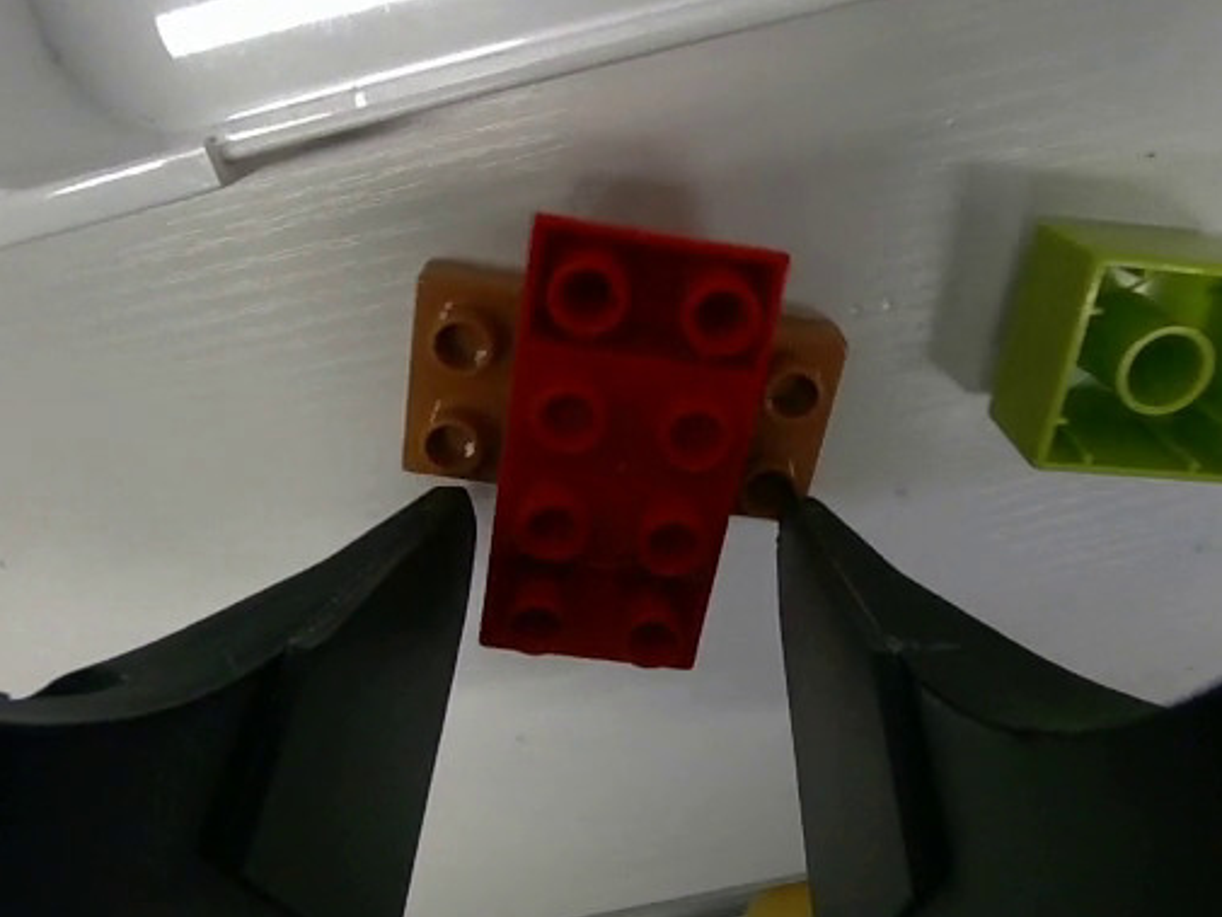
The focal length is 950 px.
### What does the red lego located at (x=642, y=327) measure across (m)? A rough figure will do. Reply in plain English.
For the red lego located at (x=642, y=327), the width is 0.03 meters.

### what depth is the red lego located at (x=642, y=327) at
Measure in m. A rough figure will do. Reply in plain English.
The camera's distance to the red lego located at (x=642, y=327) comes out to 0.12 meters.

